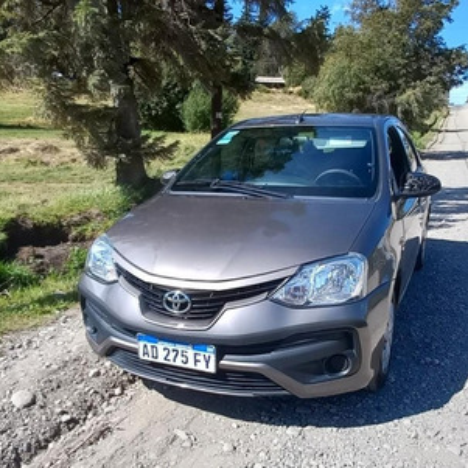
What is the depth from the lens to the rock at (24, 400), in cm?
305.7
